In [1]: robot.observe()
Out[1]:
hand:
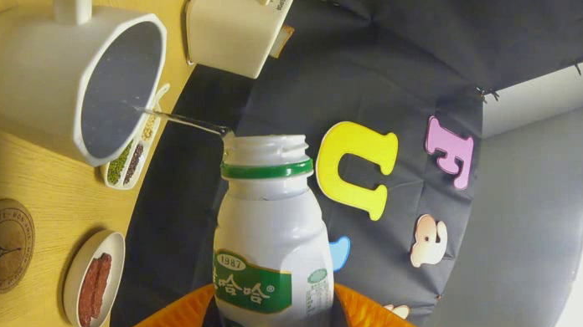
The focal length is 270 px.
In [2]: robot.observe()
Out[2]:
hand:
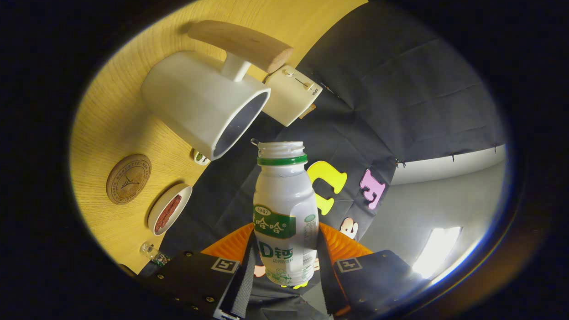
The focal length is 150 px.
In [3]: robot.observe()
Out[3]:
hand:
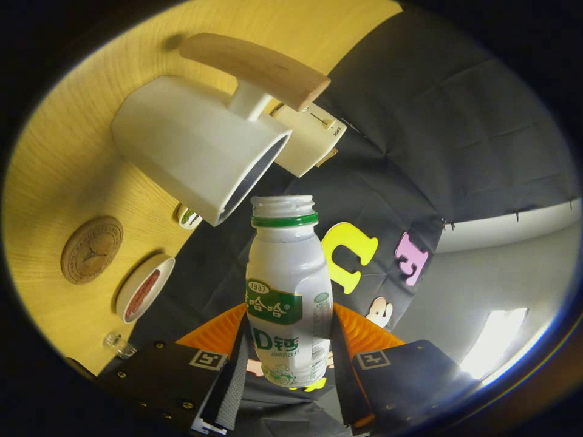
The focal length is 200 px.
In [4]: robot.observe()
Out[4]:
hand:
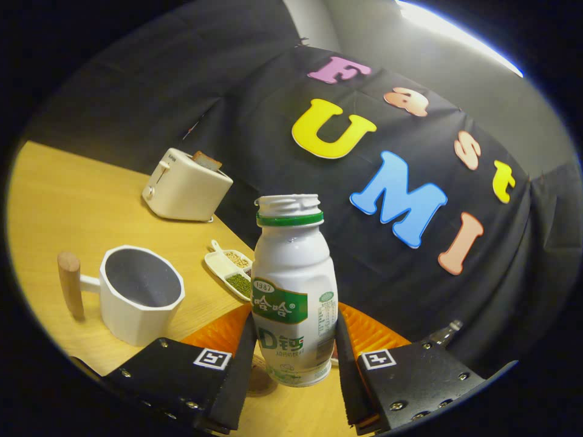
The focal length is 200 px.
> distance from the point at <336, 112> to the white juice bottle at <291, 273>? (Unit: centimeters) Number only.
107.5
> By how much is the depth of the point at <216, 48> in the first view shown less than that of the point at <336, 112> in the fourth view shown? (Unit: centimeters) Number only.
19.3
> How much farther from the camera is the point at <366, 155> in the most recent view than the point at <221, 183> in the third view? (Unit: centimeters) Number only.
71.8
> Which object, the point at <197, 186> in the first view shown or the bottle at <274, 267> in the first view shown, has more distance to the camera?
point at <197, 186> in the first view shown
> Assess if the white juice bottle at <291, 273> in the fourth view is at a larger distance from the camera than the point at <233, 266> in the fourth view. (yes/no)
No
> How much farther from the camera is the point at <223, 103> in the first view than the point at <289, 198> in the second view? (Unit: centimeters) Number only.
83.7
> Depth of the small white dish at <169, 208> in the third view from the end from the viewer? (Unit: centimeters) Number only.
32.6
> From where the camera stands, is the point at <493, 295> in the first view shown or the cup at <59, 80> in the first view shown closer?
cup at <59, 80> in the first view shown
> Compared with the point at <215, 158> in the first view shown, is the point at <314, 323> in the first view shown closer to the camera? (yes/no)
Yes
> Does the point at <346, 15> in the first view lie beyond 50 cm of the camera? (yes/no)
Yes
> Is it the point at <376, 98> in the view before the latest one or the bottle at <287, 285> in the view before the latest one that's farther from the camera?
point at <376, 98> in the view before the latest one
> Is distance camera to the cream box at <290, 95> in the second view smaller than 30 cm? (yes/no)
No
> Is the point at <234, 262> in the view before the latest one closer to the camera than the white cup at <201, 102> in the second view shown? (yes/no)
No
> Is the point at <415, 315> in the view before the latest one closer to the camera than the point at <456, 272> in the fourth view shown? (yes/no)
No
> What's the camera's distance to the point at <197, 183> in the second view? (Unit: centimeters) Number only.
74.5
